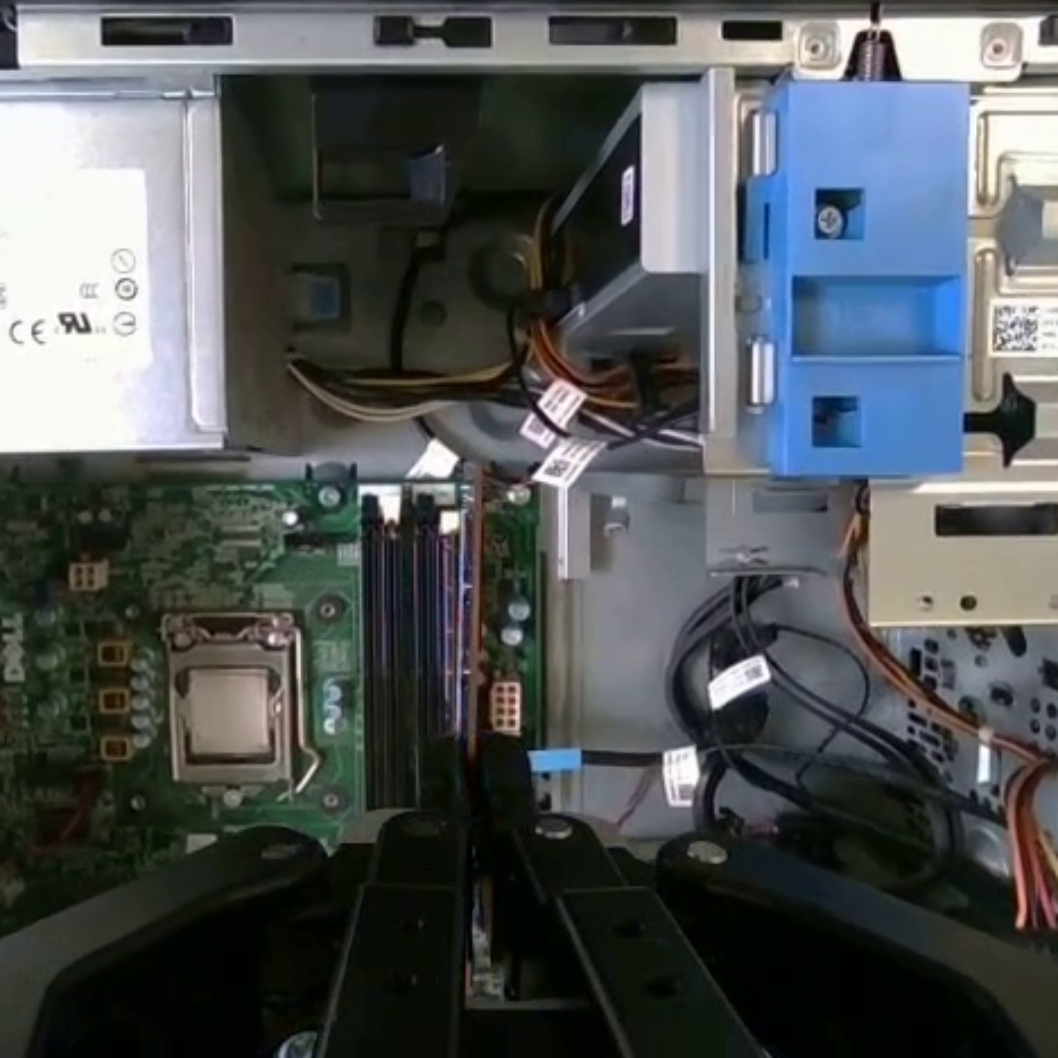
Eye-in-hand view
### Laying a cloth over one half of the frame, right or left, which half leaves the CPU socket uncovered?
Right.

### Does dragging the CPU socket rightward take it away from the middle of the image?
No.

